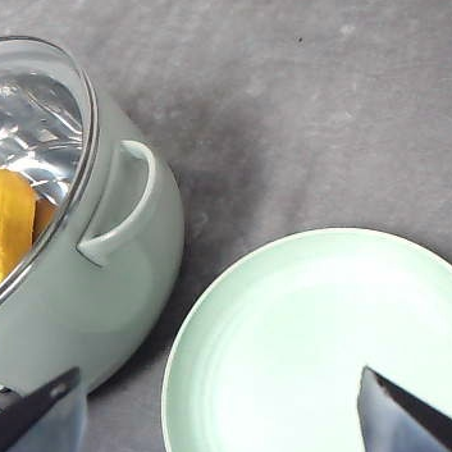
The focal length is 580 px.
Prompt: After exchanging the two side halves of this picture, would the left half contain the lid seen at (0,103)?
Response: no

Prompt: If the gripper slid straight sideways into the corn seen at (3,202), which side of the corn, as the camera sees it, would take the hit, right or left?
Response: right

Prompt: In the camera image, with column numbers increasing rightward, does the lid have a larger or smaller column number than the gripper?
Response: smaller

